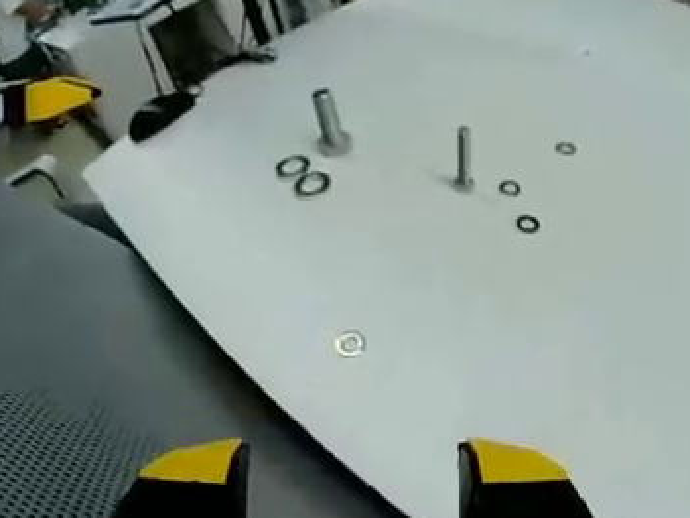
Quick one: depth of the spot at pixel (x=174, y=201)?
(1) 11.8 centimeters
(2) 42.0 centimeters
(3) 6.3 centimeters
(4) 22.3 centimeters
(2) 42.0 centimeters
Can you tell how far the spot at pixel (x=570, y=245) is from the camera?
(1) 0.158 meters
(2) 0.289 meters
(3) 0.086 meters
(2) 0.289 meters
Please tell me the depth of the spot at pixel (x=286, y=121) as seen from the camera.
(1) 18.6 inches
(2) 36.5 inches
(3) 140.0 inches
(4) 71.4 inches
(1) 18.6 inches
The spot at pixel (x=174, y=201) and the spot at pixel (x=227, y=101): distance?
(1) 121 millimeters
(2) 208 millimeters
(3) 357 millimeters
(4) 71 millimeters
(2) 208 millimeters
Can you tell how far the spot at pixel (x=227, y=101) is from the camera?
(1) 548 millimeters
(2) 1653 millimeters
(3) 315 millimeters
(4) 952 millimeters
(1) 548 millimeters
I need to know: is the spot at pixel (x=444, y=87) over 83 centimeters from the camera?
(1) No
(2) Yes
(1) No
